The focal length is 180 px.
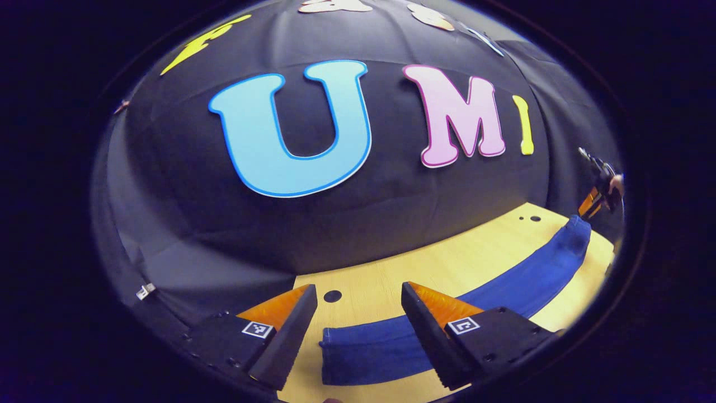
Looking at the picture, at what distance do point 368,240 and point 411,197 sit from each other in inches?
6.55

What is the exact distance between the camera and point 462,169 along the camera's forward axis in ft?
1.327

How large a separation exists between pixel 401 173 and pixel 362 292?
14.80 inches

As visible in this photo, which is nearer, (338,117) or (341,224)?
(338,117)

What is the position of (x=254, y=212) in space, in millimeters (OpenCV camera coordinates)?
(-229, 20, 353)

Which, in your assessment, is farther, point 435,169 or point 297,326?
point 435,169

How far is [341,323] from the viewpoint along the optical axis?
13.96 inches

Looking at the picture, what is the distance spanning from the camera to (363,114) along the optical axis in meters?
0.300

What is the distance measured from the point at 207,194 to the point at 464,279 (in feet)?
2.317

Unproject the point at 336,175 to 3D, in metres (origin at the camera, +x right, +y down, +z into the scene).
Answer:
(-0.041, -0.065, 0.339)

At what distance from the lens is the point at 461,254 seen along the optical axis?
48.9cm

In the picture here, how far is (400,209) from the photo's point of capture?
1.391ft

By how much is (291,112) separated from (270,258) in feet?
1.332

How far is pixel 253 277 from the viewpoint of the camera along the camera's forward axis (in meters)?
0.440

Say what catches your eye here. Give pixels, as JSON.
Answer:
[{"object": "jeans", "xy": [503, 287]}]

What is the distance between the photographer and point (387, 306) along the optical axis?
0.388m

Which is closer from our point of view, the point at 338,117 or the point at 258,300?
the point at 338,117

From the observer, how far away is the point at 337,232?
1.385 ft
